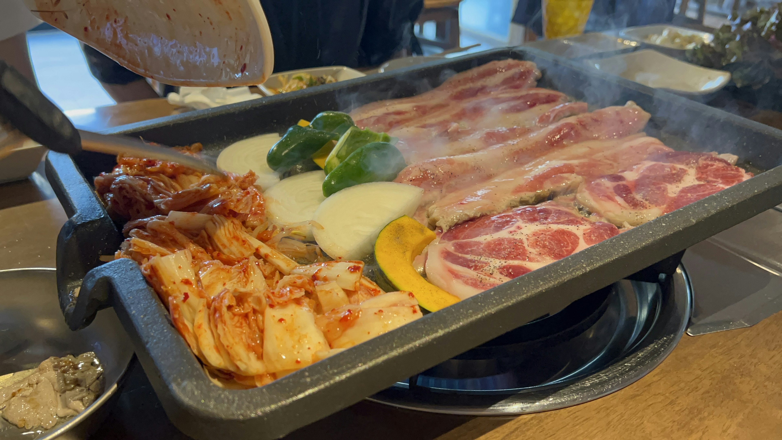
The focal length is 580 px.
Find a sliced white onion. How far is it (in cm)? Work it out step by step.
Position in the image: (361, 217)
Edges: (317, 242), (417, 186)
Span in pixels = sqrt((417 - 317)^2 + (242 - 186)^2) = 115 px
Actual span ≈ 6.5 cm
Distance = focal length * actual span / span in pixels = 580 * 6.5 / 115 = 32.8 cm
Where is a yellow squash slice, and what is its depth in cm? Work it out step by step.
Position in the image: (402, 258)
Edges: (389, 223), (435, 311)
Span in pixels = sqrt((435 - 389)^2 + (311 - 223)^2) = 99 px
Actual span ≈ 5.1 cm
Distance = focal length * actual span / span in pixels = 580 * 5.1 / 99 = 29.9 cm
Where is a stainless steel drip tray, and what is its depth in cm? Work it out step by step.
Position in the image: (566, 360)
Edges: (374, 400), (690, 311)
Span in pixels = sqrt((690 - 374)^2 + (400 - 311)^2) = 328 px
Actual span ≈ 17.5 cm
Distance = focal length * actual span / span in pixels = 580 * 17.5 / 328 = 30.9 cm
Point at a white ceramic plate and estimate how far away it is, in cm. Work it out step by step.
Position in the image: (663, 71)
Edges: (586, 60), (727, 82)
Span in pixels = sqrt((727 - 586)^2 + (82 - 60)^2) = 143 px
Actual span ≈ 14.6 cm
Distance = focal length * actual span / span in pixels = 580 * 14.6 / 143 = 59.2 cm
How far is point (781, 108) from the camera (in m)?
0.56
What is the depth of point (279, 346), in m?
0.23
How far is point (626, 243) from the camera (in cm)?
26.9
